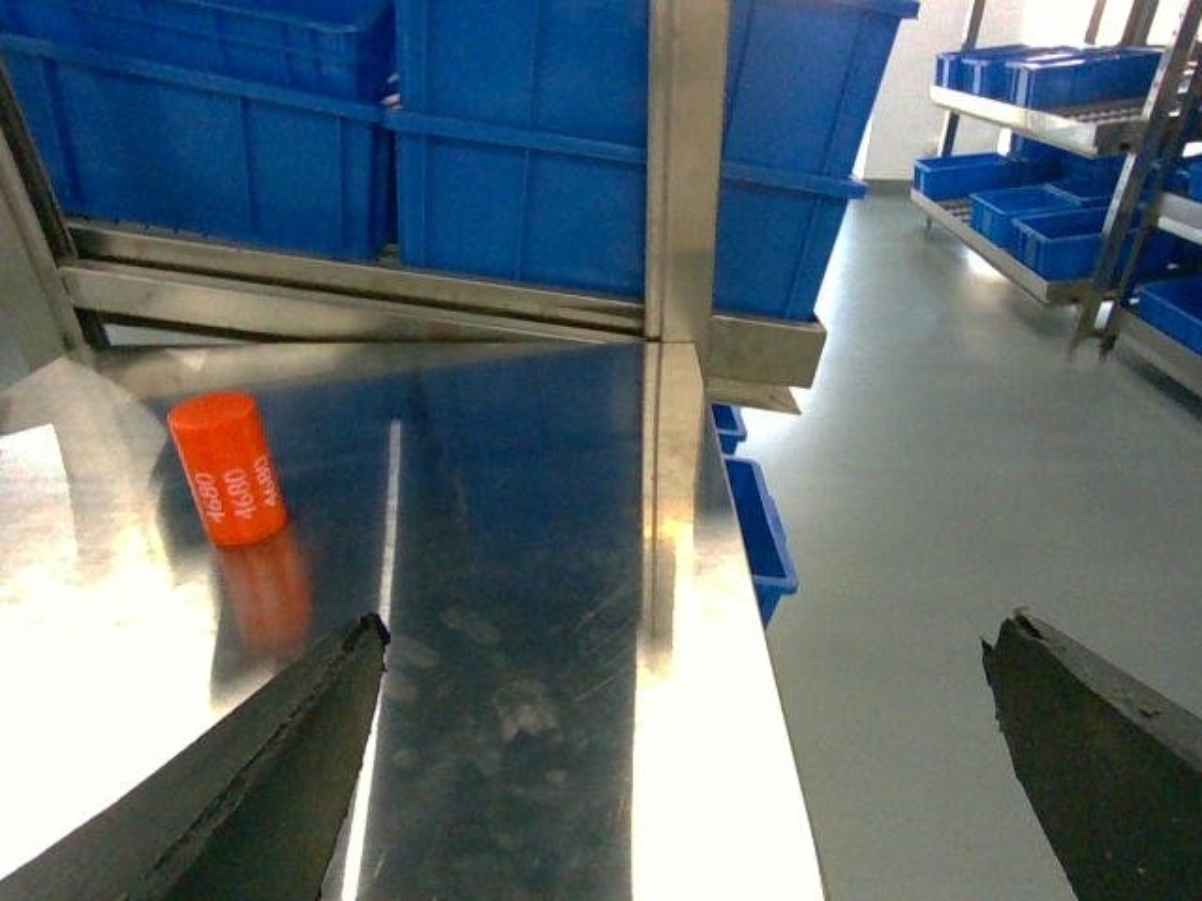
Q: Range to the capacitor? Report lengths in centimeters.
A: roughly 43.3 cm
Q: What is the longest dimension of the capacitor? Report lengths in centimeters.
A: roughly 9.2 cm
